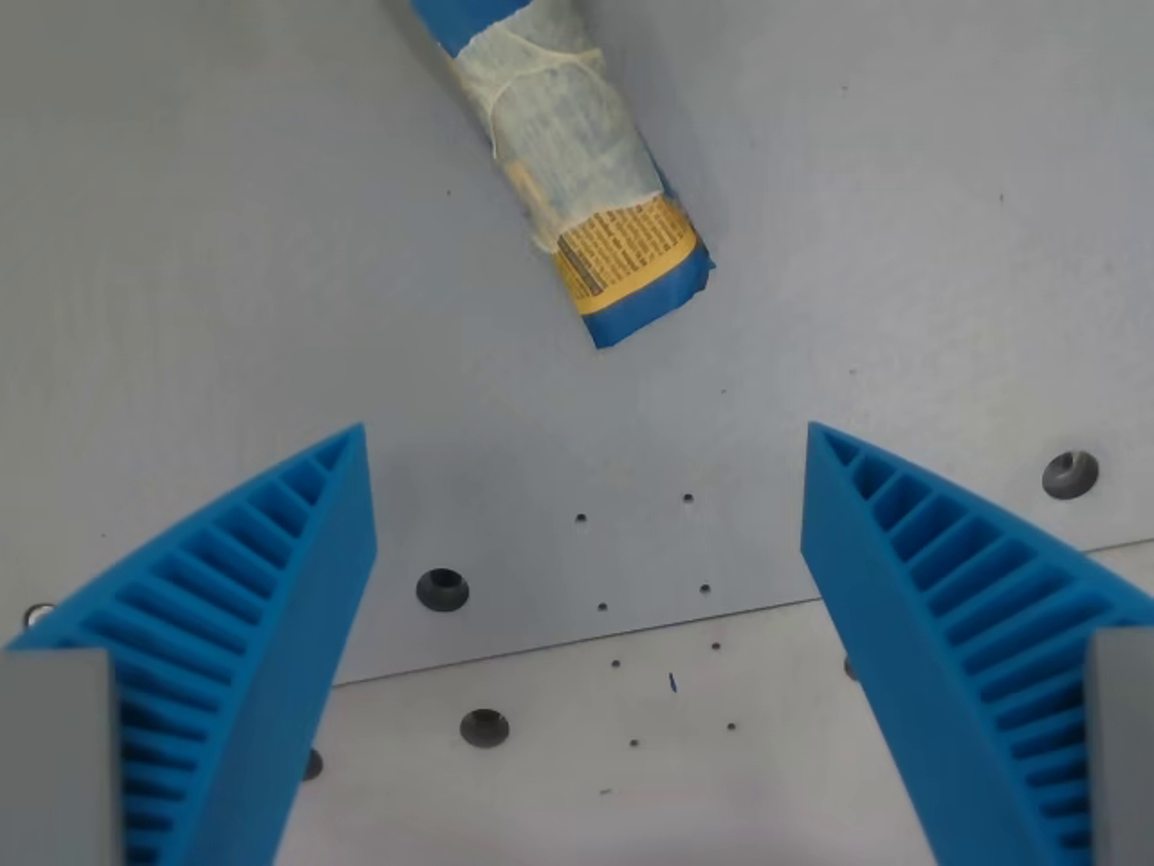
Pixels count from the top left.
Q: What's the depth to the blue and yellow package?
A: 30.1 cm
